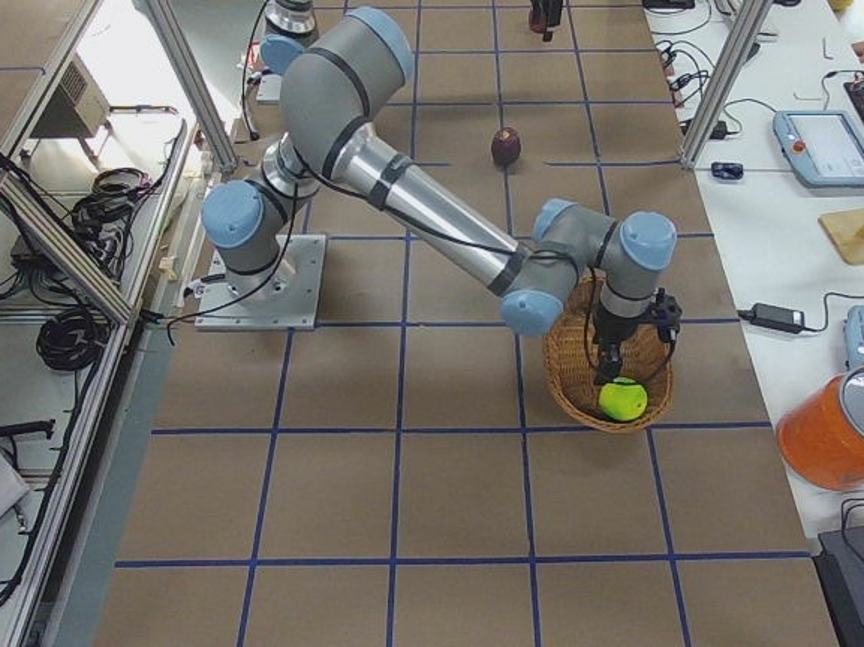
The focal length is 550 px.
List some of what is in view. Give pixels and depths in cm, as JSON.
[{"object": "blue teach pendant tablet", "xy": [824, 150], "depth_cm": 151.6}, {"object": "wooden stand", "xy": [861, 237], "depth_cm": 136.6}, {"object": "aluminium frame post", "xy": [747, 30], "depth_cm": 109.9}, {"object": "black power adapter", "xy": [767, 316], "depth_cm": 125.3}, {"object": "orange plastic bucket", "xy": [858, 426], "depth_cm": 91.9}]
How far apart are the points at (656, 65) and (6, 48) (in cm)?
191.8
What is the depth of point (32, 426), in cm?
177.3
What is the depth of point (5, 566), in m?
1.564
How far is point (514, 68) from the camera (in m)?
1.623
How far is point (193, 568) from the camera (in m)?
0.941
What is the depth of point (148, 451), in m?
1.041
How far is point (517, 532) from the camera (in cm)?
96.6
